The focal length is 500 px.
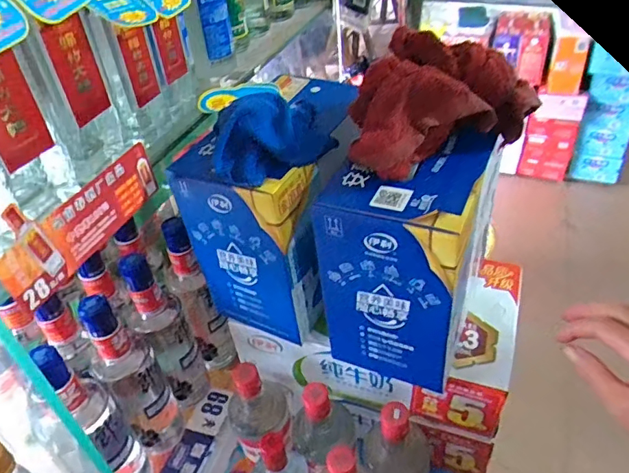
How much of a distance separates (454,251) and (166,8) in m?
0.35

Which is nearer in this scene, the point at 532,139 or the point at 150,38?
the point at 150,38

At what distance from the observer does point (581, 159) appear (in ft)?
6.85

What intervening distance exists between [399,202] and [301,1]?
532mm

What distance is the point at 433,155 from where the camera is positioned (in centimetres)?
46.5

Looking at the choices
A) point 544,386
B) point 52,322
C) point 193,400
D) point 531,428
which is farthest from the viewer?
point 531,428

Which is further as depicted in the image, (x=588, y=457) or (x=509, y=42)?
(x=509, y=42)

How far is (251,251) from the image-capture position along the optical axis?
0.52 metres

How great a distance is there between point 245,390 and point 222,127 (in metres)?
0.30

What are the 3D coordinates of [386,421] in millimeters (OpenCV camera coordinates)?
(77, 195, 530)

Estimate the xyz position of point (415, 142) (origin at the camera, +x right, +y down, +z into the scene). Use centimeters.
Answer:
(8.9, -8.3, 44.2)

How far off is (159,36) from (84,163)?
0.14 meters

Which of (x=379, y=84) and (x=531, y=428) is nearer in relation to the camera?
(x=379, y=84)

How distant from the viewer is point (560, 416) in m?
1.06

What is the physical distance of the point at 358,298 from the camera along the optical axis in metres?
0.49

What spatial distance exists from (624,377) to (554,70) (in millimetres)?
1951

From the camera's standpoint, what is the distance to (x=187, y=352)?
647mm

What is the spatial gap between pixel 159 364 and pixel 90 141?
30.3 centimetres

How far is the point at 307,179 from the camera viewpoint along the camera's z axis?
19.70 inches

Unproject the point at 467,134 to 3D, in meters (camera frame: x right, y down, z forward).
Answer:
(0.144, -0.096, 0.474)

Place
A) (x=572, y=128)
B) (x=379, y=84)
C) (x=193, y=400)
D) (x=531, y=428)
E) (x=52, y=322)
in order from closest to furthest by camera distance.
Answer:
1. (x=379, y=84)
2. (x=52, y=322)
3. (x=193, y=400)
4. (x=531, y=428)
5. (x=572, y=128)

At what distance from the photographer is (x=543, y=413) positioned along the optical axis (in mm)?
1087

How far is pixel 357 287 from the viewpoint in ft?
1.58
